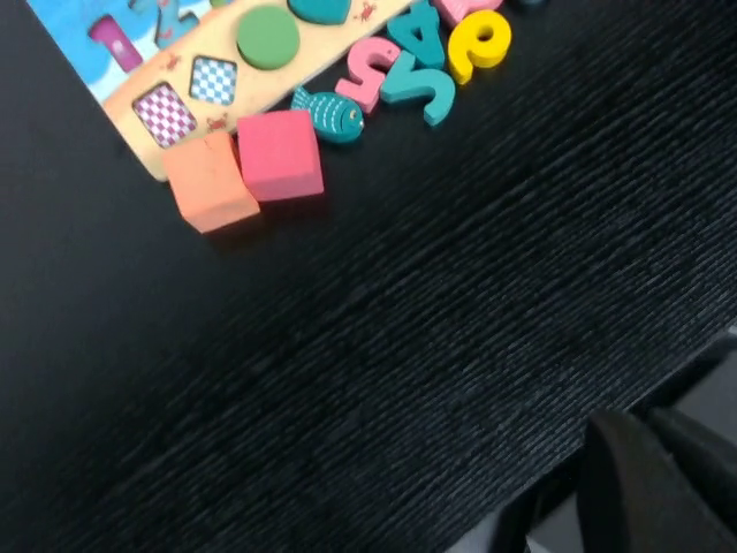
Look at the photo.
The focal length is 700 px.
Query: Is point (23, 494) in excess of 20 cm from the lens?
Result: yes
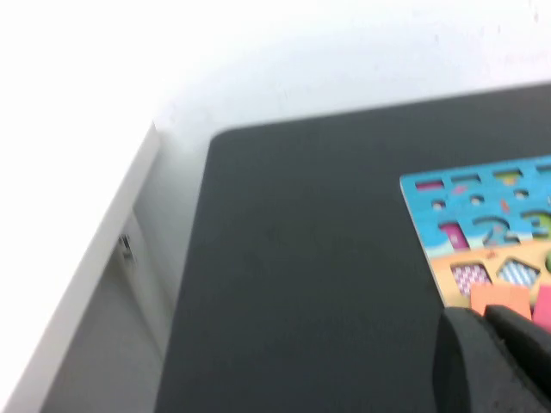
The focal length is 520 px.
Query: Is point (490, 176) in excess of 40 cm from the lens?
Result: yes
